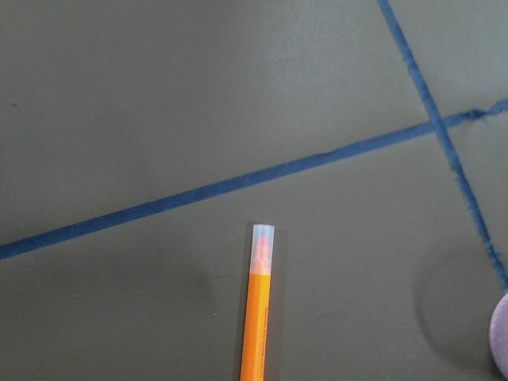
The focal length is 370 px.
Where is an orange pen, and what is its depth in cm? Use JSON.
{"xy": [258, 318], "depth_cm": 26.0}
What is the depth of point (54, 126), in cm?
28.6
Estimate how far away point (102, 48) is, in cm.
30.1
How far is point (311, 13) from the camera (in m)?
0.320
